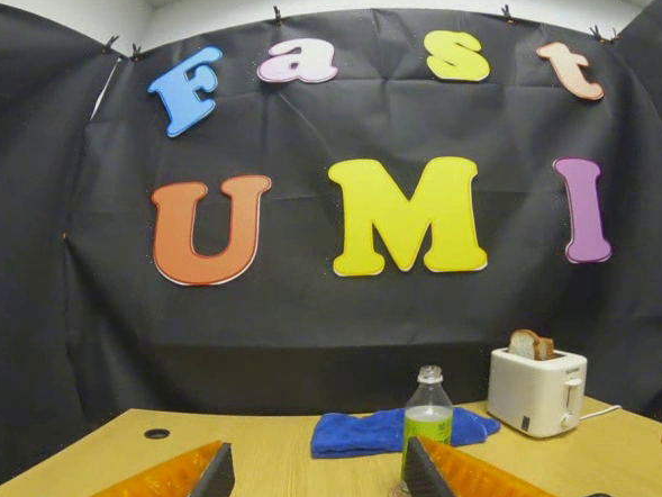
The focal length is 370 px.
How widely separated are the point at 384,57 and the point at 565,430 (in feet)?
3.658

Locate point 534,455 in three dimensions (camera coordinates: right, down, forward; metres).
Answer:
(0.338, 0.359, 0.417)

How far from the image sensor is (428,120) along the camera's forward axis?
84.5 centimetres

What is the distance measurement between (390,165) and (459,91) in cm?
34.7

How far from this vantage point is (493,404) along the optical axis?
61.3cm

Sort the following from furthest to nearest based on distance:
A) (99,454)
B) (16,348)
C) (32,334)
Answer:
(32,334), (16,348), (99,454)

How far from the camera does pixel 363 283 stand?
76.2cm

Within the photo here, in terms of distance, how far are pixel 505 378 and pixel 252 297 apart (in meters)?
0.564

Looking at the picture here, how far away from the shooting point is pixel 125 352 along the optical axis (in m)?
0.759

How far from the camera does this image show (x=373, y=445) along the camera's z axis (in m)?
0.500

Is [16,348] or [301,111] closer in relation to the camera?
[16,348]

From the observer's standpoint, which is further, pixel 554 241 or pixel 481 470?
pixel 554 241

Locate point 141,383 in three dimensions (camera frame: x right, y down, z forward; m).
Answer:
(-0.474, 0.368, 0.742)

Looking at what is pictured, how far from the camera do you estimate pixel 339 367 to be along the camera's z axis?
0.716 metres

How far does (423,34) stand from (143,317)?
4.021ft

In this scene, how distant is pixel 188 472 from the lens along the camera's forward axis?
10.2 cm

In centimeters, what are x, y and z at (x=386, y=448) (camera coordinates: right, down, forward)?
(9.5, 36.6, 49.9)

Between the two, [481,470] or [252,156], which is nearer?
[481,470]

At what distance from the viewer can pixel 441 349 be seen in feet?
2.335

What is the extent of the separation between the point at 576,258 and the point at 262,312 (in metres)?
0.745

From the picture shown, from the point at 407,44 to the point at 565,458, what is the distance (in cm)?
120.6

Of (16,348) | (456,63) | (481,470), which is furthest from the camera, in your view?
(456,63)

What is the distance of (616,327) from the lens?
0.678 meters
